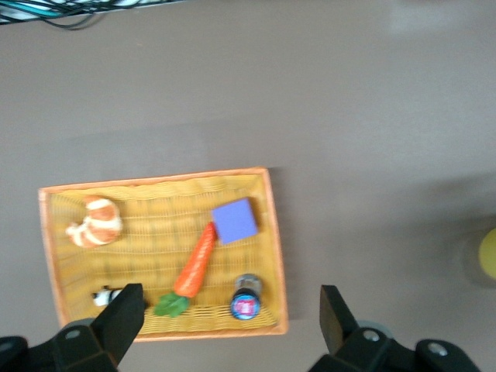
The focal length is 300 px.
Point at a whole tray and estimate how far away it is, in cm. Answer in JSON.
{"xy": [48, 232], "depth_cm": 51.6}
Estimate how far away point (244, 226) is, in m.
0.494
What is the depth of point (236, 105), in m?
0.551
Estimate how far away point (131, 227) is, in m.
0.570
